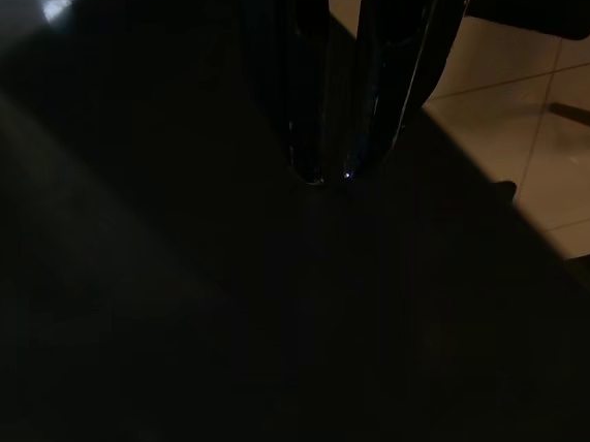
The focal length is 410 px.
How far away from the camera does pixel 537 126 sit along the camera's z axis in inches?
36.98

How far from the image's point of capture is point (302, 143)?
0.087m

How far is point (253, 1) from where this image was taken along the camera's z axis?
0.065 m

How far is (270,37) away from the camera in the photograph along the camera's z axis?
68mm

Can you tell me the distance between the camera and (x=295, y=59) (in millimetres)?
70

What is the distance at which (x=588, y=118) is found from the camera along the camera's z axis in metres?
0.878

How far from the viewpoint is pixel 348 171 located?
0.348 ft

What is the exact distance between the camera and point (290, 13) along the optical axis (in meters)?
0.065
